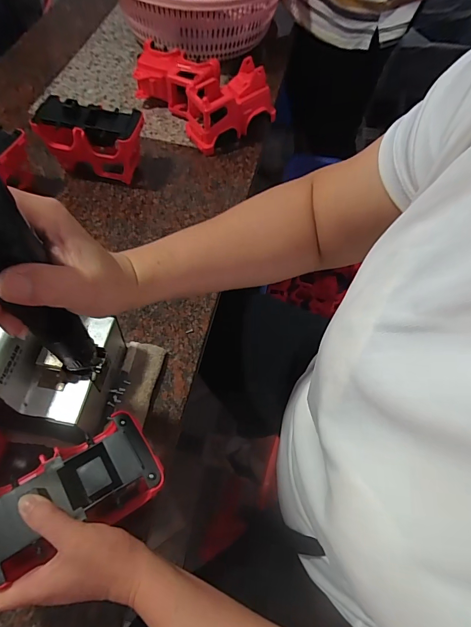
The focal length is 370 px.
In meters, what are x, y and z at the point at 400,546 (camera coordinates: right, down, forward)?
(0.073, 0.104, 0.160)

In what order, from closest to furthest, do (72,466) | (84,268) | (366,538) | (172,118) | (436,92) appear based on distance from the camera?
(366,538), (84,268), (436,92), (72,466), (172,118)

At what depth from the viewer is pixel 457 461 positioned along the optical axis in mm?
158

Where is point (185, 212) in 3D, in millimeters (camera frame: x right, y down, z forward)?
(-82, -161, 610)

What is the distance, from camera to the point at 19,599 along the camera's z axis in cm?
24.9

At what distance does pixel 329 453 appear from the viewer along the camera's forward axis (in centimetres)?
21.5

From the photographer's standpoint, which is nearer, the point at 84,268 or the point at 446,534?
the point at 446,534

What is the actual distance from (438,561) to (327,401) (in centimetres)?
9.7

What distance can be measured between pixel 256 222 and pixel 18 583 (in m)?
0.34

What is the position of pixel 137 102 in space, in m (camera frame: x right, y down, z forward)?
(-0.193, -0.408, 0.753)

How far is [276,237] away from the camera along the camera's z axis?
32.7 cm

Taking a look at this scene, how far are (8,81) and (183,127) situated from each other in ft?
1.18

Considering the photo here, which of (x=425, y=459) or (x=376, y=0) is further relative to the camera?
(x=376, y=0)

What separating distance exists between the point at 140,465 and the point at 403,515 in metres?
0.22

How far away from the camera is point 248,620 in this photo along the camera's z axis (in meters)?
0.26

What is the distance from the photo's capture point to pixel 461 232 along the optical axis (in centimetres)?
19.1

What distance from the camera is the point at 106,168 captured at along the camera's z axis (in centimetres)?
60.3

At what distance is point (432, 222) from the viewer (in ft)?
0.68

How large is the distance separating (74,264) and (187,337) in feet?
0.91

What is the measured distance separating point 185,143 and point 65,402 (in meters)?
0.54

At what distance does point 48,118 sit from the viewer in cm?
56.3

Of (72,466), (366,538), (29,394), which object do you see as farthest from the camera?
(29,394)

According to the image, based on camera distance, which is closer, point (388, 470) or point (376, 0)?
point (388, 470)
